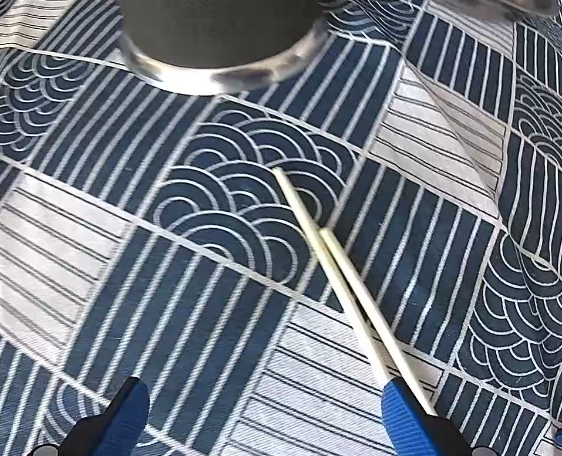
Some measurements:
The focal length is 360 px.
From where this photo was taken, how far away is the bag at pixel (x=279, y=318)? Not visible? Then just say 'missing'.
missing

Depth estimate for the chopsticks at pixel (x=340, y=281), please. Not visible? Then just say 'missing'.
Roughly 142 millimetres

